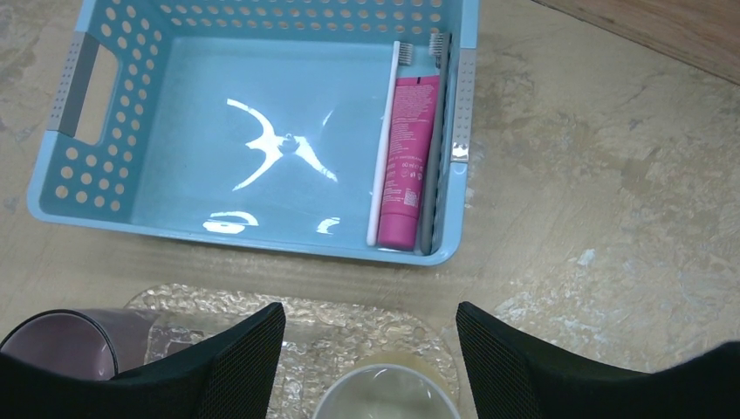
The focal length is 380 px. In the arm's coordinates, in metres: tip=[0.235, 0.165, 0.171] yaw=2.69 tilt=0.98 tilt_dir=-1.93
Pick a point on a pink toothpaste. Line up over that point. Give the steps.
Pink toothpaste: at (414, 102)
Where the gripper would land: (400, 306)
Offset right in the picture ≈ 0.018 m
Offset up in the picture ≈ 0.165 m
Picture right, in the arm's axes = (cos(yaw), sin(yaw)) = (cos(2.69), sin(2.69)) = (-0.900, 0.436)
Picture up, in the arm's axes = (-sin(yaw), cos(yaw)) = (-0.436, -0.900)
Move = offset right × picture right + offset up × picture up = 0.018 × (-0.900, 0.436) + 0.165 × (-0.436, -0.900) = (-0.088, -0.141) m
Target = tip + move = (0.235, 0.165) + (-0.088, -0.141) = (0.147, 0.024) m
Length of the move = √((-0.088)² + (-0.141)²) = 0.166 m
Lined up before the move (within 0.02 m)? 0.166 ≥ 0.02, so no
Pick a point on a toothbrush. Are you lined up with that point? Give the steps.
Toothbrush: at (401, 48)
Where the gripper would land: (400, 306)
Offset right in the picture ≈ 0.008 m
Offset up in the picture ≈ 0.222 m
Picture right, in the arm's axes = (cos(yaw), sin(yaw)) = (cos(2.69), sin(2.69)) = (-0.900, 0.436)
Picture up, in the arm's axes = (-sin(yaw), cos(yaw)) = (-0.436, -0.900)
Move = offset right × picture right + offset up × picture up = 0.008 × (-0.900, 0.436) + 0.222 × (-0.436, -0.900) = (-0.104, -0.196) m
Target = tip + move = (0.235, 0.165) + (-0.104, -0.196) = (0.131, -0.031) m
Length of the move = √((-0.104)² + (-0.196)²) = 0.222 m
Lined up (within 0.02 m)? 0.222 ≥ 0.02, so no
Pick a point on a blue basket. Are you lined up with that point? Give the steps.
Blue basket: at (243, 70)
Where the gripper would land: (400, 306)
Offset right in the picture ≈ -0.142 m
Offset up in the picture ≈ 0.217 m
Picture right, in the arm's axes = (cos(yaw), sin(yaw)) = (cos(2.69), sin(2.69)) = (-0.900, 0.436)
Picture up, in the arm's axes = (-sin(yaw), cos(yaw)) = (-0.436, -0.900)
Move = offset right × picture right + offset up × picture up = -0.142 × (-0.900, 0.436) + 0.217 × (-0.436, -0.900) = (0.033, -0.257) m
Target = tip + move = (0.235, 0.165) + (0.033, -0.257) = (0.268, -0.092) m
Length of the move = √(0.033² + (-0.257)²) = 0.259 m
Lined up (within 0.02 m)? 0.259 ≥ 0.02, so no
